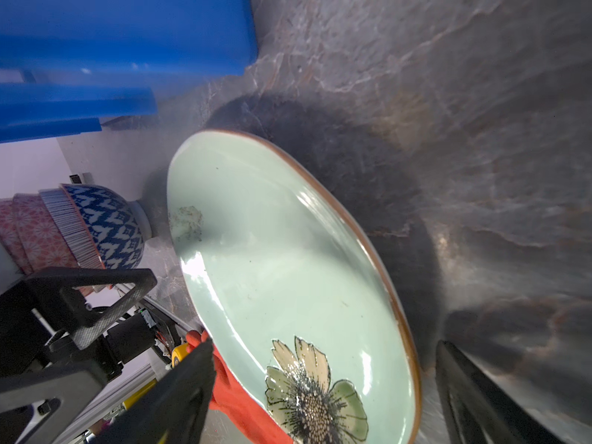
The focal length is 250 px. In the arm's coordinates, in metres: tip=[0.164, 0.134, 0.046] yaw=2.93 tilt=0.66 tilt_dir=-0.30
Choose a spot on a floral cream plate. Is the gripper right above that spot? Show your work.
Floral cream plate: pixel (287, 279)
Spot straight below the gripper: (357, 313)
Offset right in the picture ≈ -0.049 m
Offset up in the picture ≈ -0.007 m (as if seen from straight overhead; perspective puts the point's pixel above the landing spot)
Picture right, in the arm's axes = (cos(yaw), sin(yaw)) = (cos(2.93), sin(2.93)) = (-0.978, 0.210)
Picture up, in the arm's axes = (-sin(yaw), cos(yaw)) = (-0.210, -0.978)
Move = offset right · picture right + offset up · picture up = -0.049 · (-0.978, 0.210) + (-0.007) · (-0.210, -0.978) = (0.049, -0.003) m
Target = tip + move = (0.164, 0.134) + (0.049, -0.003) = (0.213, 0.131) m
Length of the move = √(0.049² + (-0.003)²) = 0.049 m
Lined up (within 0.02 m)? 0.049 ≥ 0.02, so no
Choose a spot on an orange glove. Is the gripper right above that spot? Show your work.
Orange glove: pixel (232, 401)
Spot straight below the gripper: (357, 313)
Offset right in the picture ≈ -0.141 m
Offset up in the picture ≈ -0.197 m
Picture right, in the arm's axes = (cos(yaw), sin(yaw)) = (cos(2.93), sin(2.93)) = (-0.978, 0.210)
Picture up, in the arm's axes = (-sin(yaw), cos(yaw)) = (-0.210, -0.978)
Move = offset right · picture right + offset up · picture up = -0.141 · (-0.978, 0.210) + (-0.197) · (-0.210, -0.978) = (0.179, 0.163) m
Target = tip + move = (0.164, 0.134) + (0.179, 0.163) = (0.343, 0.297) m
Length of the move = √(0.179² + 0.163²) = 0.242 m
Lined up (within 0.02 m)? 0.242 ≥ 0.02, so no
